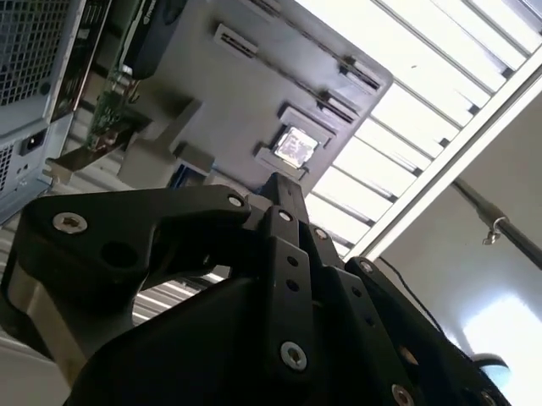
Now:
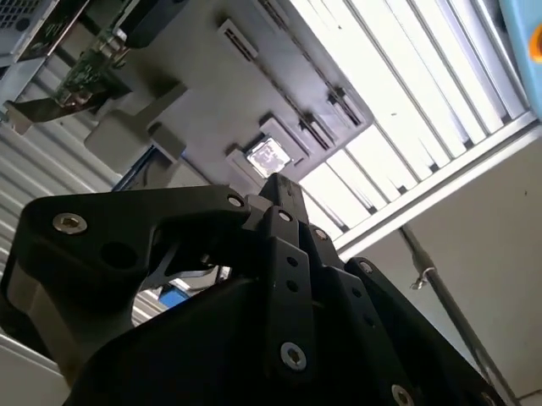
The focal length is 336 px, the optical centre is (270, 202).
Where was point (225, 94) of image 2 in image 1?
[238, 97]
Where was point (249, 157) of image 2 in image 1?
[276, 152]
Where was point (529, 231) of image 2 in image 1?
out of view
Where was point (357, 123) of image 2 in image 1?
[376, 87]
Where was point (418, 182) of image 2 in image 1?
[460, 129]
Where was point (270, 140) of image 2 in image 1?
[293, 129]
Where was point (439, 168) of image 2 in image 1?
[479, 109]
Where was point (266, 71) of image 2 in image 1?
[270, 63]
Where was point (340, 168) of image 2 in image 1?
[371, 138]
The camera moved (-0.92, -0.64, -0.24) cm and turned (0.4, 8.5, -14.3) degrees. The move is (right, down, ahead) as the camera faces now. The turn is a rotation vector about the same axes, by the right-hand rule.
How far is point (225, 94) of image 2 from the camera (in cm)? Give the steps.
Match in image 1: (238, 97)
Lens distortion: small
Without the rotation = (238, 97) rotated by (-0.4, -8.5, 14.3) degrees = (215, 87)
Parallax in x = 215 - 225 = -10 px
Pixels from centre = 215 - 270 = -55 px
Depth = (focal length * move right - pixels from centre * move ahead) / parallax = (336 * (-0.92) - (-55) * (-0.24)) / (-10) = (-309.12 - 13.2) / (-10) = -322.32 / (-10) = 32.2 cm
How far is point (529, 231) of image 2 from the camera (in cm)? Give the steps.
Match in image 1: out of view, so can't triangulate
Depth by eye: about 103.6 cm
